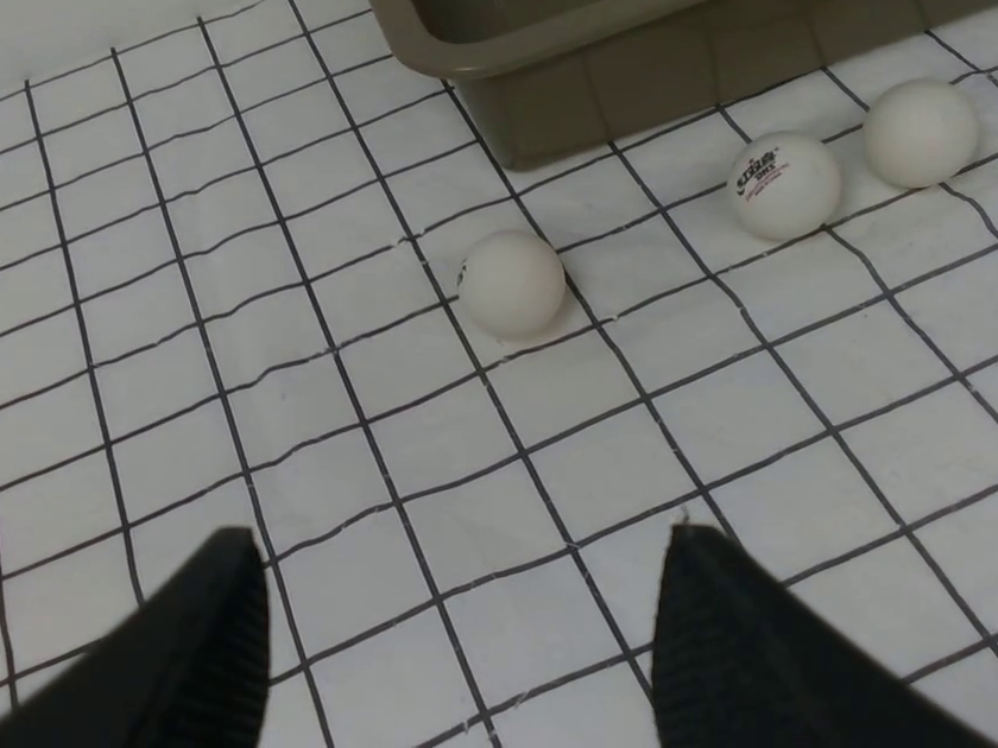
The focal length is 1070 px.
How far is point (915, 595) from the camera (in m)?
0.33
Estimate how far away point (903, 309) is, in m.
0.39
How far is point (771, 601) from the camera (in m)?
0.10
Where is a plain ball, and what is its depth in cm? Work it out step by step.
Position in the image: (513, 268)
Edge pixels: (488, 332), (537, 236)
Size in pixels = √((537 − 488)² + (332 − 236)²) = 108 px
Actual size ≈ 4.0 cm
Distance from the camera = focal length × actual size / size in pixels = 1070 × 4.0 / 108 = 39.6 cm
